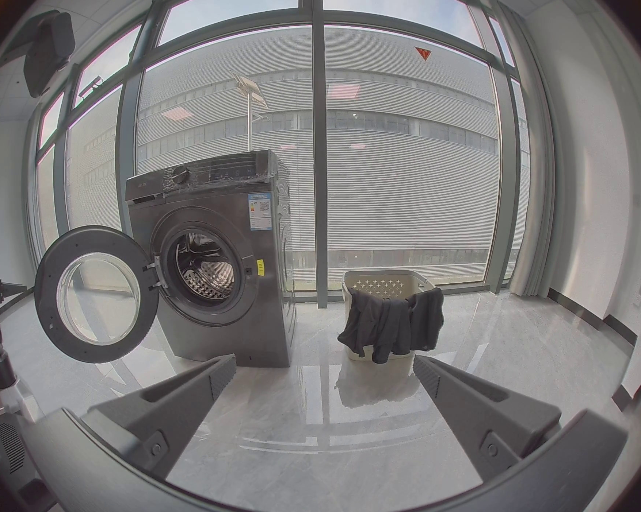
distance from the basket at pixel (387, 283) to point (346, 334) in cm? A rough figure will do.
About 36 cm.

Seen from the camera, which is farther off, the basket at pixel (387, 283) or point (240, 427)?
The basket at pixel (387, 283).

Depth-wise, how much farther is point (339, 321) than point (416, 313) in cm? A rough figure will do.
Around 43 cm deeper.

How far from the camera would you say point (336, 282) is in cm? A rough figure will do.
Estimated at 134 cm.

